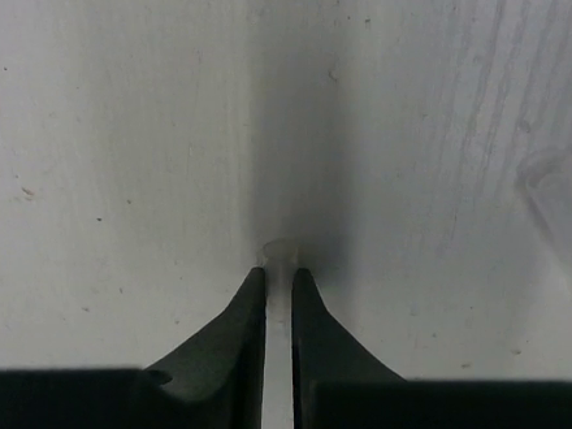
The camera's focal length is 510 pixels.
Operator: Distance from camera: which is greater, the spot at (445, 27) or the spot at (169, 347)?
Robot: the spot at (169, 347)
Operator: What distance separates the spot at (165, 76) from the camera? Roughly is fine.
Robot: 0.13 meters
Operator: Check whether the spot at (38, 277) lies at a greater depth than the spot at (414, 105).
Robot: yes
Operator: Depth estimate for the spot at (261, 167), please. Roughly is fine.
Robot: 0.13 meters
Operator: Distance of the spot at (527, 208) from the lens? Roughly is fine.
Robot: 0.13 meters
